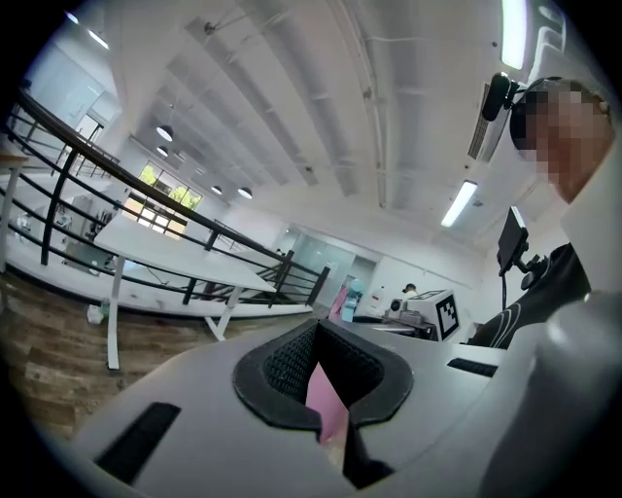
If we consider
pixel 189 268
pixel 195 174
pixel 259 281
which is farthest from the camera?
pixel 195 174

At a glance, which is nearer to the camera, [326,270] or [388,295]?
[388,295]

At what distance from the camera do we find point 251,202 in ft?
22.323

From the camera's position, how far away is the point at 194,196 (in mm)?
6344

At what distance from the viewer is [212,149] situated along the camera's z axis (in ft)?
15.774

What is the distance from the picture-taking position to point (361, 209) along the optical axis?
4.440 m

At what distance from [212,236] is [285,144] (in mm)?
3832

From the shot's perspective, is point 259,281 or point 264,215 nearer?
point 259,281

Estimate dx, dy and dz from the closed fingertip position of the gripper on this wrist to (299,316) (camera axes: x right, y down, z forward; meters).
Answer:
(-0.348, 1.564, 3.133)

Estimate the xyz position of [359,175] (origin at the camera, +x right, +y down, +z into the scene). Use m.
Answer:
(1.255, -2.028, 3.783)

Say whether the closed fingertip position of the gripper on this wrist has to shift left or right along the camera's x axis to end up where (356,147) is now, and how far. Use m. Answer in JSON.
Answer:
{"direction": "right", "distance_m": 0.952}

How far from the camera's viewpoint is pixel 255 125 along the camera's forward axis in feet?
11.249

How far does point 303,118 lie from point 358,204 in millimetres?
2934

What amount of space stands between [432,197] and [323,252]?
465.0 cm

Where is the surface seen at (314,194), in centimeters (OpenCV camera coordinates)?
(0.2, -206.5, 543.7)

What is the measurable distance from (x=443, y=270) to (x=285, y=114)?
17.848 ft

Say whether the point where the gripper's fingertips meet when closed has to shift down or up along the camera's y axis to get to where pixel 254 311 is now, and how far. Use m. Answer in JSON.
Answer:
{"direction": "down", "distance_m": 1.000}

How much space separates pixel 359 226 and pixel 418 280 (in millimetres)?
2228

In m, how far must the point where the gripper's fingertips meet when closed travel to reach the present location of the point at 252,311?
2.499

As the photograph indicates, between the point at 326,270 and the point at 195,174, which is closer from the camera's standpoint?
the point at 326,270

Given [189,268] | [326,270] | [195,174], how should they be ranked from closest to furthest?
[189,268], [326,270], [195,174]

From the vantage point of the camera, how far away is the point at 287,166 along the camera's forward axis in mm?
4998

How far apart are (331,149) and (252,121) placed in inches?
99.44

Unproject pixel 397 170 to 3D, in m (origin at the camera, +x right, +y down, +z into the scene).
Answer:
(1.793, -1.656, 2.691)

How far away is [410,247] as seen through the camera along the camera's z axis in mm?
3434

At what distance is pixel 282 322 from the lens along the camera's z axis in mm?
2531

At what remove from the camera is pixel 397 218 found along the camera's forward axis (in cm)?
385.4
